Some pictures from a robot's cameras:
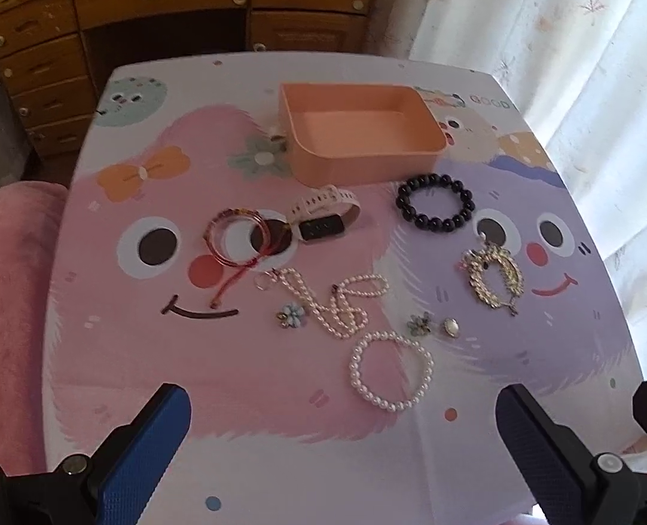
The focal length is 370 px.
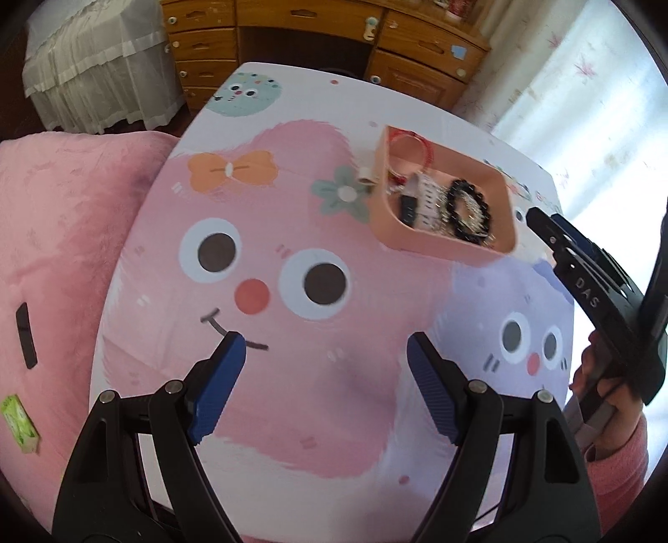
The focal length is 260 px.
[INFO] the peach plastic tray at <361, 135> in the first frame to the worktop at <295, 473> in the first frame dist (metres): 0.374
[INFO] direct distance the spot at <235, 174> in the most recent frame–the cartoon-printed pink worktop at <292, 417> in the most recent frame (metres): 0.261
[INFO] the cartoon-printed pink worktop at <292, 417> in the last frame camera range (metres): 0.204
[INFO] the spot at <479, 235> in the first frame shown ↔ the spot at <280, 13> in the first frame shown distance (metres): 0.851
